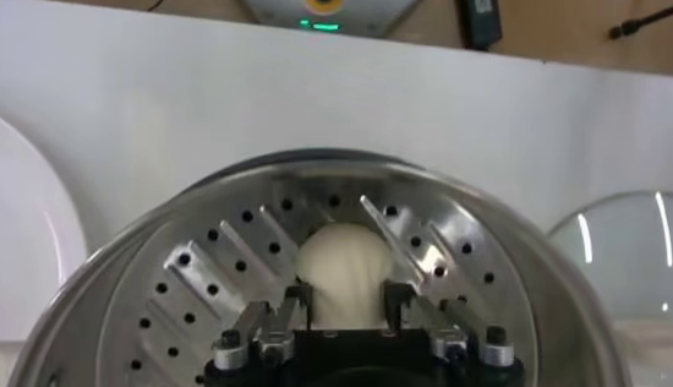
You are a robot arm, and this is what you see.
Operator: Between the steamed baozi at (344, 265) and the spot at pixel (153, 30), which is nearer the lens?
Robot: The steamed baozi at (344, 265), I think.
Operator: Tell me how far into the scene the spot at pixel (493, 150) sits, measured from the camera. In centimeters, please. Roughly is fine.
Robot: It's roughly 40 cm from the lens.
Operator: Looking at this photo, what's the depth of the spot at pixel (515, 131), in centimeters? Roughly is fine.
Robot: It's about 40 cm away.
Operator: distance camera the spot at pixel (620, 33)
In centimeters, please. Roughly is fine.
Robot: It's roughly 117 cm from the lens.
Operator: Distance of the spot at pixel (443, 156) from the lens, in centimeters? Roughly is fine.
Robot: That's 39 cm.
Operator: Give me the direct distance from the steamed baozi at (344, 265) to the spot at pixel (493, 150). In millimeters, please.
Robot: I get 241 mm.
